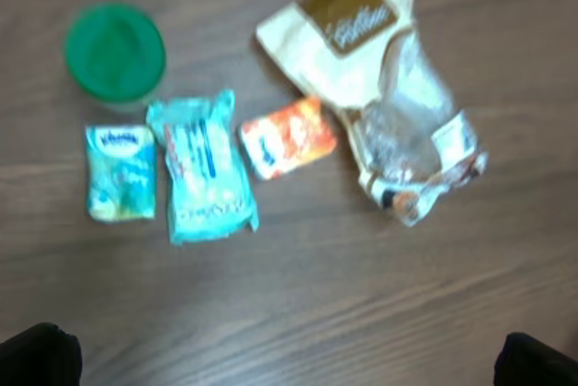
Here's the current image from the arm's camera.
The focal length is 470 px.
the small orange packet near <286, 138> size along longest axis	7.1 centimetres
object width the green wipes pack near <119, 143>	5.0 centimetres
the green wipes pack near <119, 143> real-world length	7.4 centimetres
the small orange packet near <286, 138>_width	5.0 centimetres
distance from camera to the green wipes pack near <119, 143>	36.8 centimetres
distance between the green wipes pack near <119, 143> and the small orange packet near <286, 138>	13.6 centimetres
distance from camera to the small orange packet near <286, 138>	39.9 centimetres
